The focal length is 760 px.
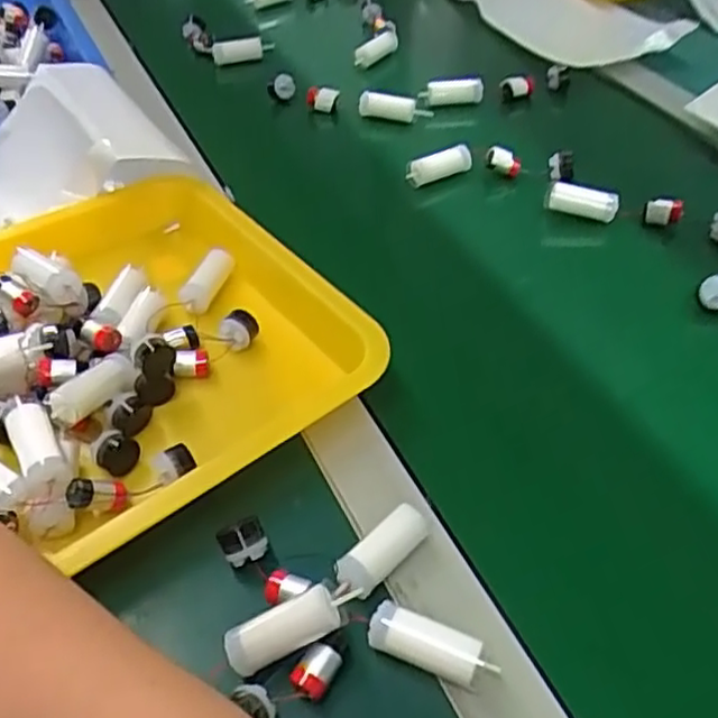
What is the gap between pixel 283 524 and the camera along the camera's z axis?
0.391 m

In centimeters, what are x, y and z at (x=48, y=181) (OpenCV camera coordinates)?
(-26.0, -14.9, 63.2)

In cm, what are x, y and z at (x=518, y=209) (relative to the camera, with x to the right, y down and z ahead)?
(13.5, -12.6, 63.7)

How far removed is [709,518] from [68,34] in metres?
0.790

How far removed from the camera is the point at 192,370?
45.2 cm

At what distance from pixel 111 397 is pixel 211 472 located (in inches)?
3.39

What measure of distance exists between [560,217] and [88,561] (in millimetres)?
432

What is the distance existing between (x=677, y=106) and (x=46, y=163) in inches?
22.13

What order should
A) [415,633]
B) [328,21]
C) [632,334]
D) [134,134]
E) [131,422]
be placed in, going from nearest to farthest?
[415,633] → [131,422] → [632,334] → [134,134] → [328,21]

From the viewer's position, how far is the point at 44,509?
370 millimetres

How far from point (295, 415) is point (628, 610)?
47.5 centimetres

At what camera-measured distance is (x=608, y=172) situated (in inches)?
28.42

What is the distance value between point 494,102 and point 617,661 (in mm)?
553

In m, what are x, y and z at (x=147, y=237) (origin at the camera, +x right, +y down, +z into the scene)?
(-0.158, -0.091, 0.563)

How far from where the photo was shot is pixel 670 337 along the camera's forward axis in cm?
60.3

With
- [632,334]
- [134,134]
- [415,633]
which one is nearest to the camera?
[415,633]

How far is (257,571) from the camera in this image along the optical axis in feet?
1.198

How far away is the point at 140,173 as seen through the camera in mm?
559

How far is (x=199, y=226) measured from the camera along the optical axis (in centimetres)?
55.4

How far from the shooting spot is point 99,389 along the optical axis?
415mm

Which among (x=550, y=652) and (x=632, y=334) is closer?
(x=632, y=334)

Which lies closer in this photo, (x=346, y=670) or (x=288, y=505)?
(x=346, y=670)

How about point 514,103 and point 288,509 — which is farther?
point 514,103
